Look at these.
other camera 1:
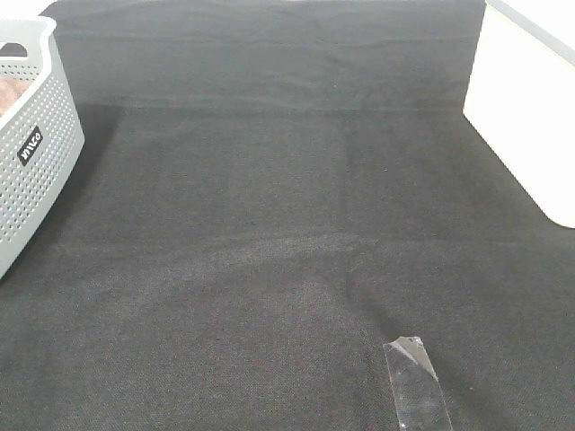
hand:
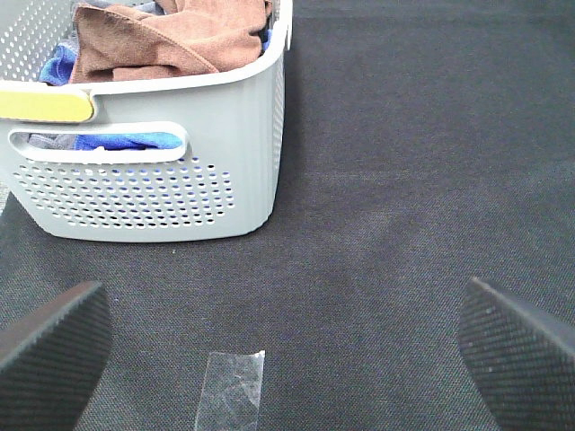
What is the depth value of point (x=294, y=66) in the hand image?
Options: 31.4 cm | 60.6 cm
60.6 cm

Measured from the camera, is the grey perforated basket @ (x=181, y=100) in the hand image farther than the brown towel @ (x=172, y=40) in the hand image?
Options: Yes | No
No

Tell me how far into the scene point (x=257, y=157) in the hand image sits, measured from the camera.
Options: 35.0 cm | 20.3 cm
35.0 cm

